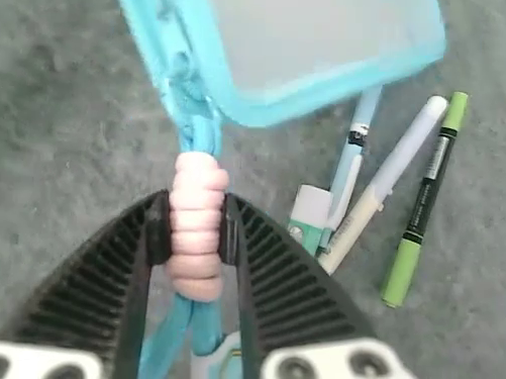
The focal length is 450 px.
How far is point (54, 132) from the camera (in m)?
0.257
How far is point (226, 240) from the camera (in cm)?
12.6
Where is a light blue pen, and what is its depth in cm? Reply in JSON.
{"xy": [356, 147], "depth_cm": 27.6}
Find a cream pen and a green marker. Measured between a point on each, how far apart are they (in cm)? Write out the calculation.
Cream pen: pixel (385, 180), depth ~ 27.7 cm
Green marker: pixel (420, 202), depth ~ 27.9 cm
Difference in the image plane ~ 2.6 cm
Depth difference = 27.9 - 27.7 = 0.2 cm
Total distance = sqrt(difference in the image plane**2 + depth difference**2) = sqrt(2.6**2 + 0.2**2) = 2.6 cm
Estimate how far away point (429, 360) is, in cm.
28.2
